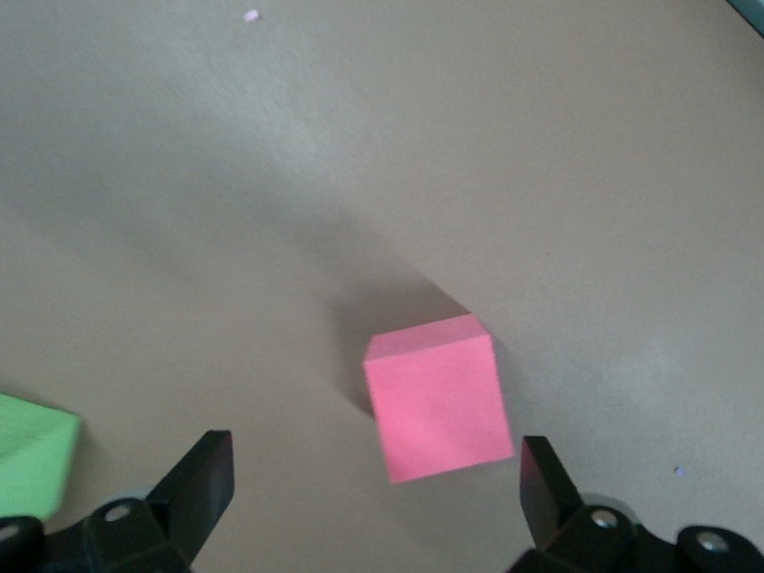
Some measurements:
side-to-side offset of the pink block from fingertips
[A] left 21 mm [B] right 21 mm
B
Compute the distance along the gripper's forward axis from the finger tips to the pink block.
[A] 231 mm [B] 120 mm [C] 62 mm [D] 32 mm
C
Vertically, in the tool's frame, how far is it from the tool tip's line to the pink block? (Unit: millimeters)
Up 12 mm
